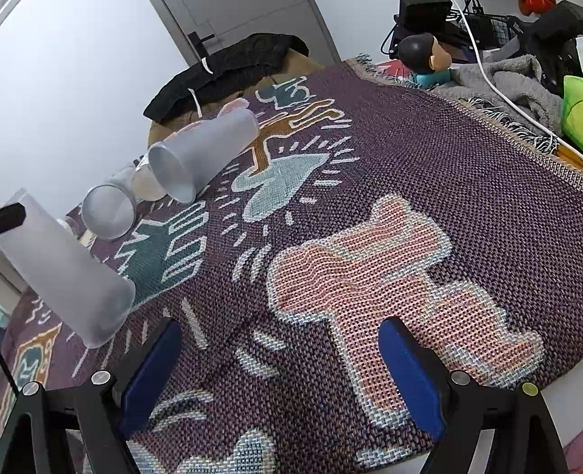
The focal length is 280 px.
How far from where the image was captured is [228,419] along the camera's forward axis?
11.9 centimetres

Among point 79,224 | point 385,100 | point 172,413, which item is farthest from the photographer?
point 79,224

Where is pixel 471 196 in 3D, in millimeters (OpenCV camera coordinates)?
(122, -28, 158)

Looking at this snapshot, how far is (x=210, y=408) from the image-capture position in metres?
0.13

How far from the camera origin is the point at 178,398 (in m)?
0.14

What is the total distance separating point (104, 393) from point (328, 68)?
0.58 m

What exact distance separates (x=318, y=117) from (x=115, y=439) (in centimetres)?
38.9

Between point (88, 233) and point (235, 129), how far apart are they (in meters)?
0.38

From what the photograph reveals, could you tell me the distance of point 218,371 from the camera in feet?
0.46

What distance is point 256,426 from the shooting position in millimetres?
113

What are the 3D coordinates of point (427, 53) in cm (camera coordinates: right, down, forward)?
(16.6, -22.1, 25.2)

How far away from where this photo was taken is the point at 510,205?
5.47 inches

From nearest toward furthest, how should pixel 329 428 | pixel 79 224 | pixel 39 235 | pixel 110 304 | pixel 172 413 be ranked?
1. pixel 329 428
2. pixel 172 413
3. pixel 39 235
4. pixel 110 304
5. pixel 79 224

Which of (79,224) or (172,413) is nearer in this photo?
(172,413)

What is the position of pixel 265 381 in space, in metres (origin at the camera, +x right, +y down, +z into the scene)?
(-0.013, 0.075, 0.130)

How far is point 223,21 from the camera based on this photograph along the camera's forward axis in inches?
49.04

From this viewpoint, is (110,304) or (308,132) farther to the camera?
(308,132)

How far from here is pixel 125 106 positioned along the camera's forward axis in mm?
1411

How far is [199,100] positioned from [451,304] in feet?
2.49

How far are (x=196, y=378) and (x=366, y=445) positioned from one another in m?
0.10

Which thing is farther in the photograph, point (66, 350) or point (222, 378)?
point (66, 350)

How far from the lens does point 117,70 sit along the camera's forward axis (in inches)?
49.26

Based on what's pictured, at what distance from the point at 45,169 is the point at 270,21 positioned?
191.3cm
